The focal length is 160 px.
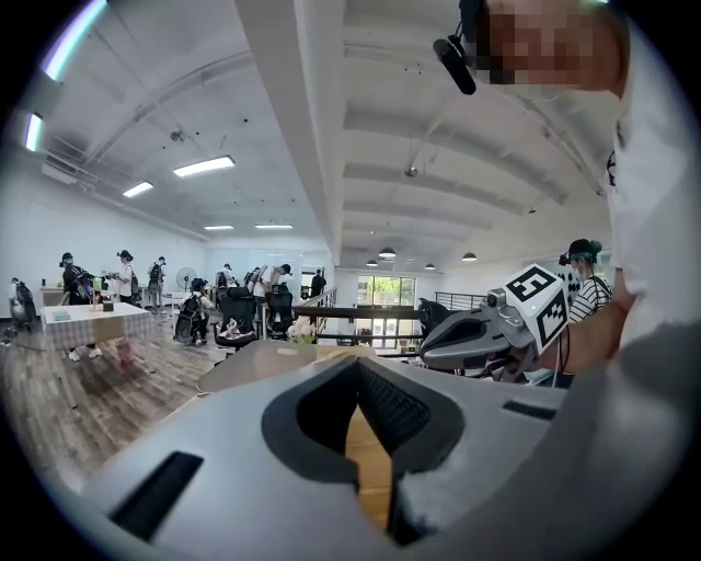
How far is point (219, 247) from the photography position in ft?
16.281

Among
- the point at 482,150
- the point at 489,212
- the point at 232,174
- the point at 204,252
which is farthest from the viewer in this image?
the point at 204,252

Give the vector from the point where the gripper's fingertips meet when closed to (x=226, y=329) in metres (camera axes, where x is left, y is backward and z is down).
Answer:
(1.731, -1.780, 0.650)

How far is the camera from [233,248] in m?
5.072

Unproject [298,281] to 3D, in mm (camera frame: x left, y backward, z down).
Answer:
(1735, -5190, 99)

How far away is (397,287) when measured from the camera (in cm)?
551.7

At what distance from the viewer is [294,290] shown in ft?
16.902

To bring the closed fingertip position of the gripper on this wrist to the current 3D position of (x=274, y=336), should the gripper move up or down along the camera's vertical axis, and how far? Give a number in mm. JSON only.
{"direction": "down", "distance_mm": 1082}

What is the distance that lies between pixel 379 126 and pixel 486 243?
543.5 cm

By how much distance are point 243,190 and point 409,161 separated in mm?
4132

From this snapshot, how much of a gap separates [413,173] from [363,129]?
3.293 feet

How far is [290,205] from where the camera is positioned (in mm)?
4735

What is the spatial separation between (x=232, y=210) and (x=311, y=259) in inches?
130.05

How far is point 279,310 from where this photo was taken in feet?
8.556

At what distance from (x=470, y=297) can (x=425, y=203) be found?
3.657 meters

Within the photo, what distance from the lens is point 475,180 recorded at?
301.0 cm

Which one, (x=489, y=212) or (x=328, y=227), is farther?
(x=489, y=212)

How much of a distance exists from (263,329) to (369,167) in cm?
391.2

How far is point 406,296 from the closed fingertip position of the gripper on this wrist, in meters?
5.728

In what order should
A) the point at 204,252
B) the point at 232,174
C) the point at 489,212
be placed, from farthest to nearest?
the point at 204,252 > the point at 489,212 > the point at 232,174

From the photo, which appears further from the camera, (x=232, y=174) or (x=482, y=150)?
(x=232, y=174)

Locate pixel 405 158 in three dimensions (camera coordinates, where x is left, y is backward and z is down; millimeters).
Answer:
(-1049, -2742, -2348)

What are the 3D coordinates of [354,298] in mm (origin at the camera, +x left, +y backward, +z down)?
(-71, -5400, 680)

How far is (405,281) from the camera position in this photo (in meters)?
5.566

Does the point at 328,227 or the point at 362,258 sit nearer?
the point at 328,227

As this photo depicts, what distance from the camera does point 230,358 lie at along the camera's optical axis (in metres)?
0.389

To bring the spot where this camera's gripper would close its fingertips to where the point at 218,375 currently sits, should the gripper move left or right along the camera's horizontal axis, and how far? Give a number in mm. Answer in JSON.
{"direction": "left", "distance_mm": 343}
